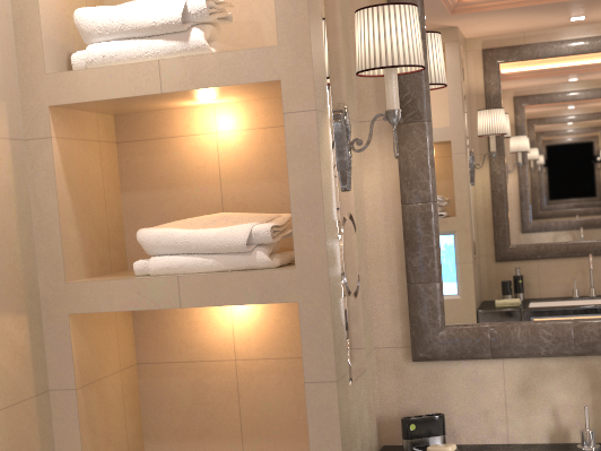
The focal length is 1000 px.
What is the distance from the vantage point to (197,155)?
2822 millimetres

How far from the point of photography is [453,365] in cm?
278

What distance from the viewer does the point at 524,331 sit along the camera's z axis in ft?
8.84

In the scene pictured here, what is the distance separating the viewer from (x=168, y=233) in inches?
99.1

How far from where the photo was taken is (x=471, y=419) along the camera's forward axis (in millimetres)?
2778

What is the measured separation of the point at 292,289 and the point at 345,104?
519 mm

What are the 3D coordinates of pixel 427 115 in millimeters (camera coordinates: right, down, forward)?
(345, -297, 2744)

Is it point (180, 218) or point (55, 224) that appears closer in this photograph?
point (55, 224)

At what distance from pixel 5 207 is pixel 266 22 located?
867 mm

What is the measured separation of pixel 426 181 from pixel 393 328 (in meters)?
0.43

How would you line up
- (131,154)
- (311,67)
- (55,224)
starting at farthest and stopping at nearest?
(131,154) > (55,224) > (311,67)

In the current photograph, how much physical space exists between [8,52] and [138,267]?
62cm

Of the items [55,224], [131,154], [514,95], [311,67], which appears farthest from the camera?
[131,154]

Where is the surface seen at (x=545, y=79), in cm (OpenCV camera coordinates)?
(65, -38, 267)

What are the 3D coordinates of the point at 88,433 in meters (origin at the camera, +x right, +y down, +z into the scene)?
(-0.55, 0.54, 2.58)

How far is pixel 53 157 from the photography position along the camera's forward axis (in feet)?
8.27

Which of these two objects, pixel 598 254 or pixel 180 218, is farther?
pixel 180 218

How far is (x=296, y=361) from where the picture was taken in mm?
2773

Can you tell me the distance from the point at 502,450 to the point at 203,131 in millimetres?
1199

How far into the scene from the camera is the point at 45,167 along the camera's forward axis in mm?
2527

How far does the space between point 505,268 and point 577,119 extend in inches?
17.1

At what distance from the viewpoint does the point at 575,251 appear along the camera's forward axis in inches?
105

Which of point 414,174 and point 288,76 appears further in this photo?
point 414,174
